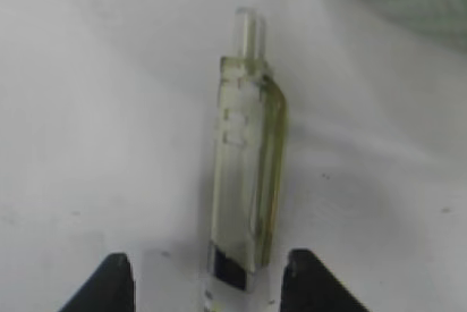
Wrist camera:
lateral and vertical gripper move to the beige pen at (x=242, y=241) - 1cm right, 0cm up
